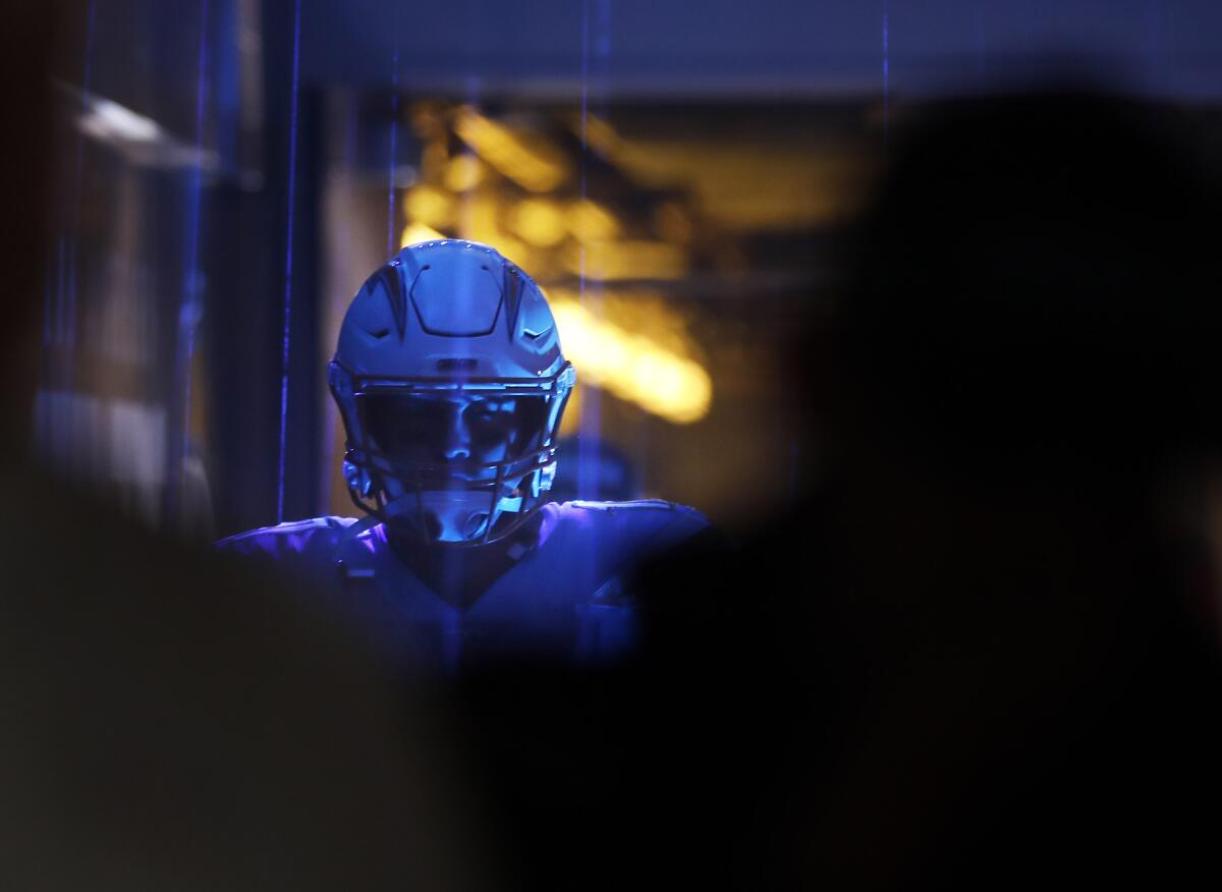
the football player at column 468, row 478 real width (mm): 493
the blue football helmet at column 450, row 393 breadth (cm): 24.4
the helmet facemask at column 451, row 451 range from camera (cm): 132.8
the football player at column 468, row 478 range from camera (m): 1.332
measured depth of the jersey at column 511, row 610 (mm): 1345
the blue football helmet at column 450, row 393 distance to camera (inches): 52.3
